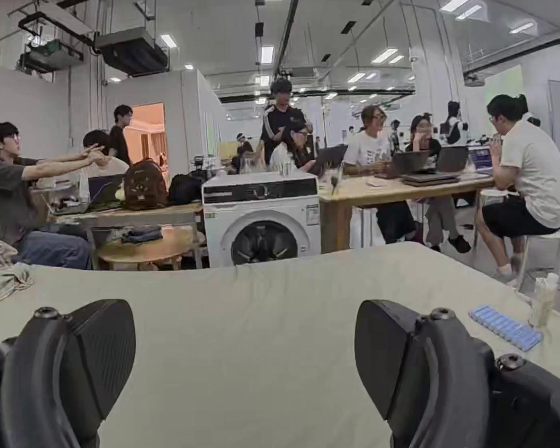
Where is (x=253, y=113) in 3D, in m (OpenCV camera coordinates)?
(-0.723, -3.174, 7.658)

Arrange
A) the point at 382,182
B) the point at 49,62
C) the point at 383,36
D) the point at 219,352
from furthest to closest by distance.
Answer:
the point at 383,36 → the point at 49,62 → the point at 382,182 → the point at 219,352

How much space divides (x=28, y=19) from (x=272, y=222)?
519.1cm

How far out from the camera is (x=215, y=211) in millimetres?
1367

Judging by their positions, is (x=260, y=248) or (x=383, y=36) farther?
(x=383, y=36)

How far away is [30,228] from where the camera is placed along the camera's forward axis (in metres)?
1.258

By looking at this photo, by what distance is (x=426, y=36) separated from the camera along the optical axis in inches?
195.66

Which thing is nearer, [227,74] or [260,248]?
[260,248]

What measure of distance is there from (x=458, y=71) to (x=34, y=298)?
7595mm

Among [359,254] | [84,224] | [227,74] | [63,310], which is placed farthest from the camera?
[227,74]

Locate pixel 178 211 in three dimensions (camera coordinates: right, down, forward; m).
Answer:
(-0.529, -0.059, 1.409)

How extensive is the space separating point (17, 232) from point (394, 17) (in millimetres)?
8233

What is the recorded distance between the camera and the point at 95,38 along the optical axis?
3.823 metres

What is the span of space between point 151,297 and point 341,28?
352.79 inches

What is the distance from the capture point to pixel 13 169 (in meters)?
1.128

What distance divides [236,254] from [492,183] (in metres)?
1.581

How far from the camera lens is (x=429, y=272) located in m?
0.843

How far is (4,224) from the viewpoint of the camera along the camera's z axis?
111.6 cm

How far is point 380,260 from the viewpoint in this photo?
998mm

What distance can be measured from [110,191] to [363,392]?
153.8cm

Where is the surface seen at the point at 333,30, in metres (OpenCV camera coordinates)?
(1.804, -5.712, 7.045)

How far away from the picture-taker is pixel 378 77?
7477mm

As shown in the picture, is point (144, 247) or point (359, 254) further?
point (144, 247)
